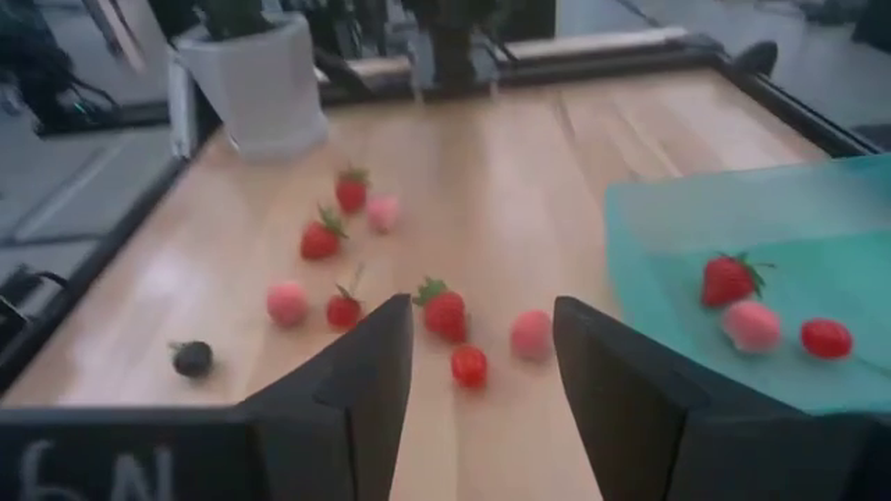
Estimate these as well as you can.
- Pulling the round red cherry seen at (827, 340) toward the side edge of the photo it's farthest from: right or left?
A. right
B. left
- B
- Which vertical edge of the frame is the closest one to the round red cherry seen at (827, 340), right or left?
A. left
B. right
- B
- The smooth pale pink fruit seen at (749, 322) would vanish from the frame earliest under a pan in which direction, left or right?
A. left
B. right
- A
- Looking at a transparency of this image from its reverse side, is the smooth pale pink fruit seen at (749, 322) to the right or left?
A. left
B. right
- A
